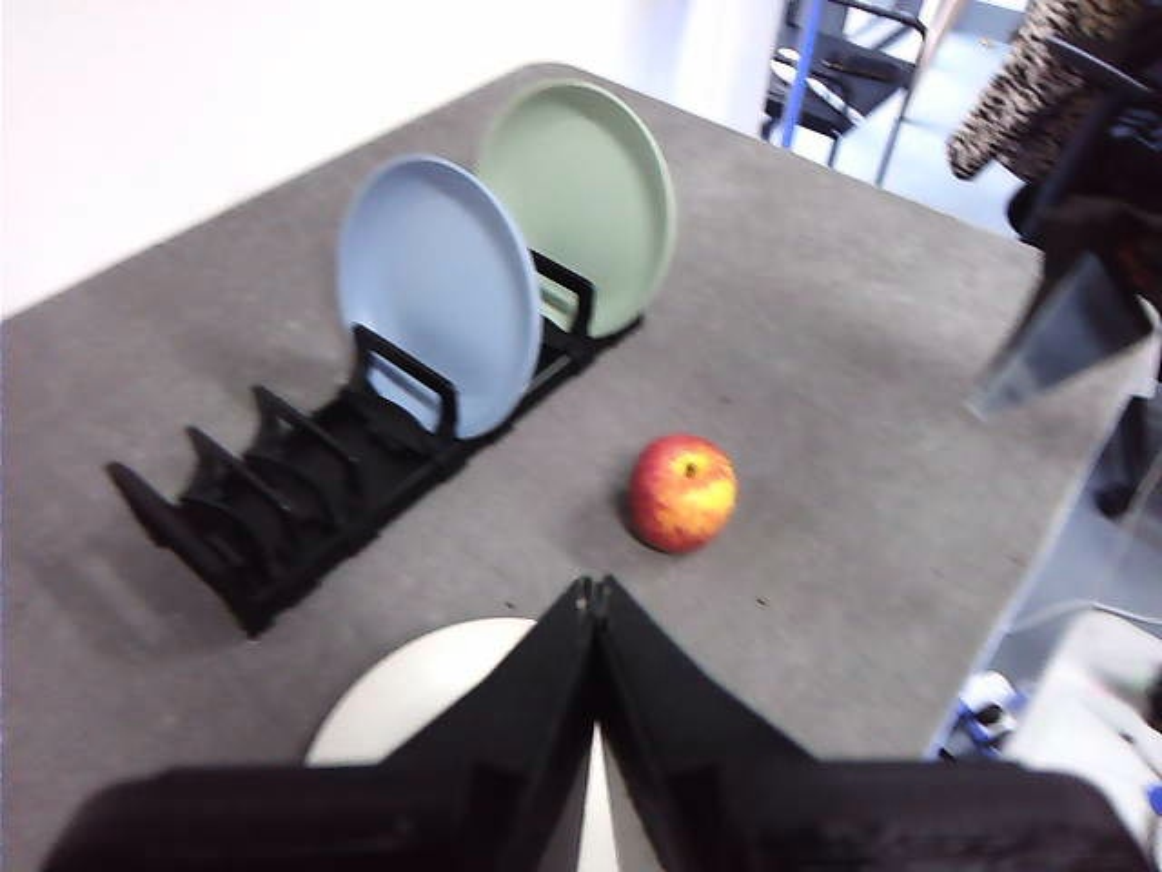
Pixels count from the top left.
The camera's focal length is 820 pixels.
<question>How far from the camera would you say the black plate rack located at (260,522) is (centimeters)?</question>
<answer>Roughly 55.0 centimeters from the viewpoint.</answer>
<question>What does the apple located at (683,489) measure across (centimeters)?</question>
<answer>Probably around 7.0 centimeters.</answer>
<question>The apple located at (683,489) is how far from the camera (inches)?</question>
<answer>I'd estimate 20.7 inches.</answer>
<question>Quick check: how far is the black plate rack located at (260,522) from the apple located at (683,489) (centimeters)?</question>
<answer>Just about 28.1 centimeters.</answer>
